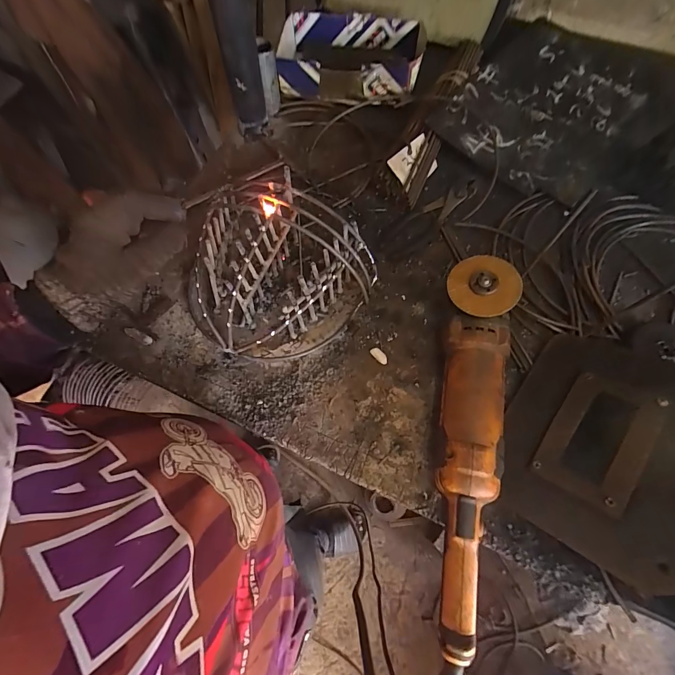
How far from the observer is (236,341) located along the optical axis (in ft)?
1.478

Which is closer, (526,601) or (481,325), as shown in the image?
(481,325)

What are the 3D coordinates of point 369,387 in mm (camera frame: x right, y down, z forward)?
(40, 61, 432)

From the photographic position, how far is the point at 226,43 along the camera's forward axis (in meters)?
0.410

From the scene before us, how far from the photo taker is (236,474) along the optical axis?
307 mm

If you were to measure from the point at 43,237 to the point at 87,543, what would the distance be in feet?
3.641

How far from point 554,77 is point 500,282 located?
1.575 ft

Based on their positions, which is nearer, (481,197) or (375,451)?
(375,451)

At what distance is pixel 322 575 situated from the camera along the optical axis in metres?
1.117

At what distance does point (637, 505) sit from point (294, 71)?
70.0cm

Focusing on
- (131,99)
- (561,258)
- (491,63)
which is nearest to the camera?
(561,258)

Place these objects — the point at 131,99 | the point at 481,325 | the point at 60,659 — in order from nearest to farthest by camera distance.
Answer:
the point at 60,659
the point at 481,325
the point at 131,99

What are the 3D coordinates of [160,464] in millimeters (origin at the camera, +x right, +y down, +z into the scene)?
(-131, 94, 261)

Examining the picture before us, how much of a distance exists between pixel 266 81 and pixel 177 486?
594 millimetres

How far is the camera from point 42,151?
39.56 inches

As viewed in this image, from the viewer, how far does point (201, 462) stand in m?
0.285

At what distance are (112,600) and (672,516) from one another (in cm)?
41.7

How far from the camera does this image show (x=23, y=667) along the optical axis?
0.132 meters

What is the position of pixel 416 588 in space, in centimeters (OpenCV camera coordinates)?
(24.5, 77.6, 109.0)

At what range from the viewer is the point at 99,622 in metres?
0.162

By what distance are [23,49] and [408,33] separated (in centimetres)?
82.3

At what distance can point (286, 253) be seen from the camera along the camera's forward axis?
495mm

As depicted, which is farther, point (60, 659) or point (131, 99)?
point (131, 99)
